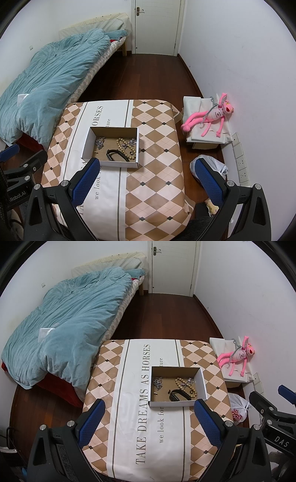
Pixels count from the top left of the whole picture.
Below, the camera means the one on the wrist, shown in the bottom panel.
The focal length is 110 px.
The shallow white cardboard box at pixel (203, 381) sits 33.8 cm from the camera.
Along the camera's viewing axis, the black wristband at pixel (179, 397) is 38.2 cm out.
The Euclidean distance from the black wristband at pixel (179, 397) to the spot at (144, 357) measures 22.1 cm.
The estimated distance from the shallow white cardboard box at pixel (203, 381) to the diamond-pattern cloth at pixel (110, 371) is 35.2 cm.
